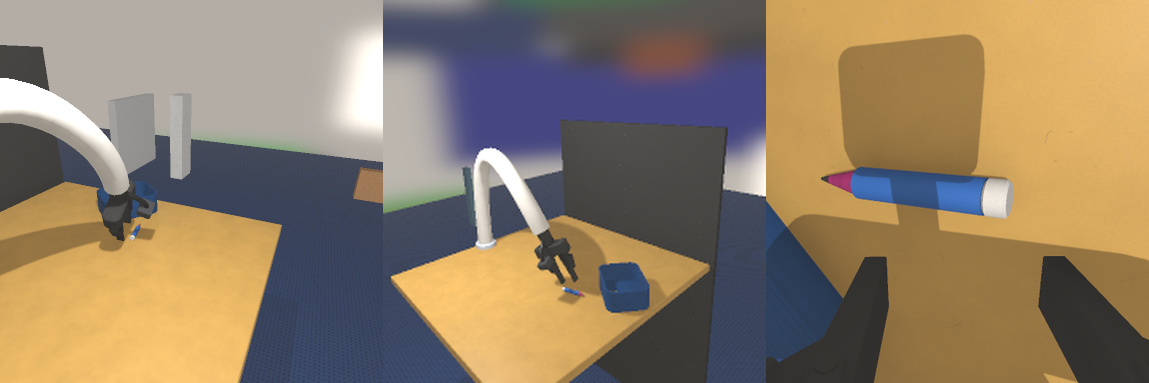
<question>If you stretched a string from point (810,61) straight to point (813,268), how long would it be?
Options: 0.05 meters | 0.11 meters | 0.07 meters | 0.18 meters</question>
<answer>0.11 meters</answer>
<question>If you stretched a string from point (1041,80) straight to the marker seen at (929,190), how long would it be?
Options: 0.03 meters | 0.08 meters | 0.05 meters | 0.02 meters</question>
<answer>0.05 meters</answer>
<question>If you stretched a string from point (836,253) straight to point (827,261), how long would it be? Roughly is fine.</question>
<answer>0.01 meters</answer>
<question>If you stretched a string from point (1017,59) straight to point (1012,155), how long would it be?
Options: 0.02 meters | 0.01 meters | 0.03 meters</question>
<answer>0.03 meters</answer>
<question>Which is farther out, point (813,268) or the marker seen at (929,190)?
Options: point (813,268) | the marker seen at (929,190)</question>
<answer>point (813,268)</answer>
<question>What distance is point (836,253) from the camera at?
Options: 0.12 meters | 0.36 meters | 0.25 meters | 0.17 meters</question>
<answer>0.17 meters</answer>
